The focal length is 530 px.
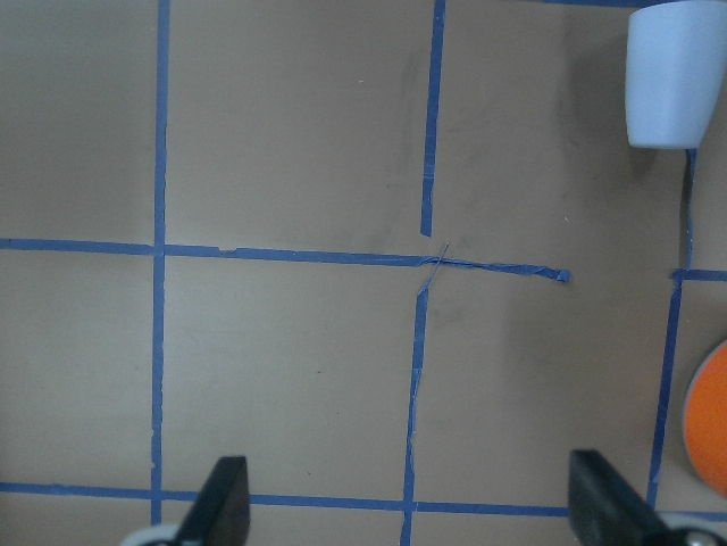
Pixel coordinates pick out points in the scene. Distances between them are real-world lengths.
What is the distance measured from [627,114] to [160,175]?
41.8cm

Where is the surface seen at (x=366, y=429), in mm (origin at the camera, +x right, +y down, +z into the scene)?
(0, 150, 507)

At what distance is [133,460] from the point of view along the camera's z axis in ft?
1.678

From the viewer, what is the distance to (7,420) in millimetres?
510

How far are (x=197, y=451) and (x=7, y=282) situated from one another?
0.782 feet

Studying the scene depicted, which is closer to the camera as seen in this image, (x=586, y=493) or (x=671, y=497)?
(x=586, y=493)

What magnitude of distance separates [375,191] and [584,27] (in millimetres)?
236

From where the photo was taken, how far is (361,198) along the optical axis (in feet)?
1.589

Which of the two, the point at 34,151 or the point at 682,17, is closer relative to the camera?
the point at 682,17

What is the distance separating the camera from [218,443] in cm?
50.9

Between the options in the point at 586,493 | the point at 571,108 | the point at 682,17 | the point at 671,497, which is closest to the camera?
the point at 586,493

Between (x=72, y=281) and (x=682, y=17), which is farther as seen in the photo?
(x=72, y=281)

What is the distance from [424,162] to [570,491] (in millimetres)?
372

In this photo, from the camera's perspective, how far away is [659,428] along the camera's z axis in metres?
0.506

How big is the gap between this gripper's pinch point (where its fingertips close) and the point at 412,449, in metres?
0.368

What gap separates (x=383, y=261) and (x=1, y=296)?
36.0cm

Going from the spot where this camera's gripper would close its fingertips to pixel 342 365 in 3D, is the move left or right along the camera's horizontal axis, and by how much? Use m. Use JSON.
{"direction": "left", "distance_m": 0.034}

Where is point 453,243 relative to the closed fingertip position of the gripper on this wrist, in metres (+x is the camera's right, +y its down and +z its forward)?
(0.069, -0.084, 0.328)

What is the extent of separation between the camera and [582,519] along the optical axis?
13.7cm

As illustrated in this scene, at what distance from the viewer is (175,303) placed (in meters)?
0.495

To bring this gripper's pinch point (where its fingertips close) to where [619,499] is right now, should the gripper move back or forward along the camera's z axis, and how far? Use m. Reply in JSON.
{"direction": "back", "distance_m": 0.043}

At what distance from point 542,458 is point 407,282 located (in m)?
0.216

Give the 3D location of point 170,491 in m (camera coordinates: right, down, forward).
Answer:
(-0.190, 0.213, 0.515)

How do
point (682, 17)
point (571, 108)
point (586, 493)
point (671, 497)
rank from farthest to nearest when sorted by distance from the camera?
1. point (671, 497)
2. point (571, 108)
3. point (682, 17)
4. point (586, 493)

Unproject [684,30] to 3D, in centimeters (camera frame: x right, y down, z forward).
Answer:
(24.9, -18.9, 40.9)

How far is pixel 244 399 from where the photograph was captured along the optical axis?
0.505 meters

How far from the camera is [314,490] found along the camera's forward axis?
1.685 ft
